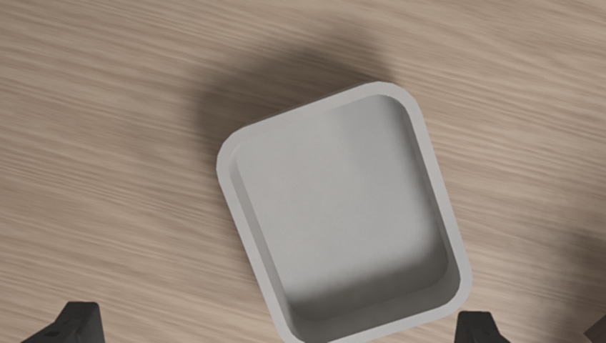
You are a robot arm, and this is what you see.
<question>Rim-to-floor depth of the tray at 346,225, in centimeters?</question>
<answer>2.8 cm.</answer>
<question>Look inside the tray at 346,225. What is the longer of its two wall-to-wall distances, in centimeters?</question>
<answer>11.7 cm.</answer>
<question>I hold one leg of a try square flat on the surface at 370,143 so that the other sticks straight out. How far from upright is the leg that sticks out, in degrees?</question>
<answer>0°.</answer>
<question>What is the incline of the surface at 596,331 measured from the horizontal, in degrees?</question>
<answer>90°.</answer>
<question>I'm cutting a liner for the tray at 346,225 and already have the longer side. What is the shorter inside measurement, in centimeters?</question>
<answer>9.5 cm.</answer>
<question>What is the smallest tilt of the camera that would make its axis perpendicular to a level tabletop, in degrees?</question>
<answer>10°.</answer>
